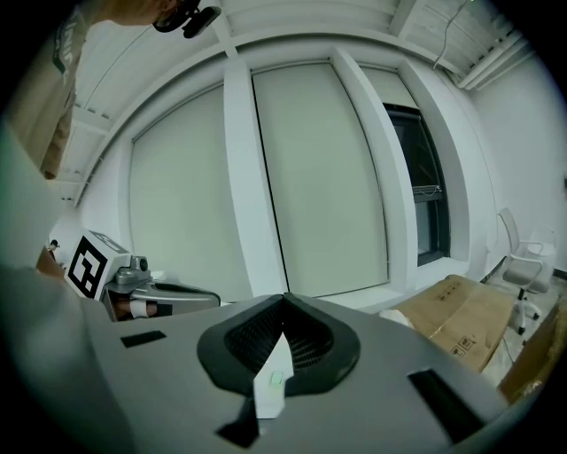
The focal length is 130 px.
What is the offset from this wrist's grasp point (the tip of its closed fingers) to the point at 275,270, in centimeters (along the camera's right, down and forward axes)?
(-5.0, 19.0, 65.5)

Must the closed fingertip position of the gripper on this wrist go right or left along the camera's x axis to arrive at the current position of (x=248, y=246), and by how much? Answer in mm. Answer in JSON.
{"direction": "left", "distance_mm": 211}

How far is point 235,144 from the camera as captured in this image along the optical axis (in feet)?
2.388

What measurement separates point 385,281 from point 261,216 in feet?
3.338

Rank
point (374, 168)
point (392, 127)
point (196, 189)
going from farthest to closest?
point (196, 189)
point (374, 168)
point (392, 127)

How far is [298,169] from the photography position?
860 millimetres

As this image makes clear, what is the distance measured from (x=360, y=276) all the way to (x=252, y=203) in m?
0.887

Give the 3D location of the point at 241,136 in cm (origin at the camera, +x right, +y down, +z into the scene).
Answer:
(-27.9, -58.3, 72.1)

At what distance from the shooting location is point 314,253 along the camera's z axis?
89.0 centimetres

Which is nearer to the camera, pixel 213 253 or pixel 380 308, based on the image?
pixel 380 308

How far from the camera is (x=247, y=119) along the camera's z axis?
70.9 cm

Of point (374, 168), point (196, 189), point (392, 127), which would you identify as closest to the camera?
point (392, 127)

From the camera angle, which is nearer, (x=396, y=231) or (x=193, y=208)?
(x=396, y=231)

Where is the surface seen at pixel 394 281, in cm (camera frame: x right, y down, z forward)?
(77.2, 37.5, 75.6)

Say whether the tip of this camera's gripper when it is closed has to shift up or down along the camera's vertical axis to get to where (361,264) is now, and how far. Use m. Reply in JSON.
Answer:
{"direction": "down", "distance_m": 0.203}

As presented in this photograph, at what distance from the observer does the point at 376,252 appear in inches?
33.07

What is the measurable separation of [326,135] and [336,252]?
831 millimetres

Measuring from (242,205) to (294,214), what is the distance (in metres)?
0.342

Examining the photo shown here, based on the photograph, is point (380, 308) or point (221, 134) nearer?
point (380, 308)

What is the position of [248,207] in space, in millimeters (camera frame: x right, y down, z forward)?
(-214, -119, 749)

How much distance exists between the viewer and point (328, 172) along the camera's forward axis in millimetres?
839

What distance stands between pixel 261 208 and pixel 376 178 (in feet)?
2.655

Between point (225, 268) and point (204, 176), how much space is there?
0.736 meters

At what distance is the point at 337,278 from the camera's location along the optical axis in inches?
34.83

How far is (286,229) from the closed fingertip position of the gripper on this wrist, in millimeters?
794

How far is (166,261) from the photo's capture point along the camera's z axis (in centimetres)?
100.5

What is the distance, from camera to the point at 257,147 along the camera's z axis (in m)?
0.743
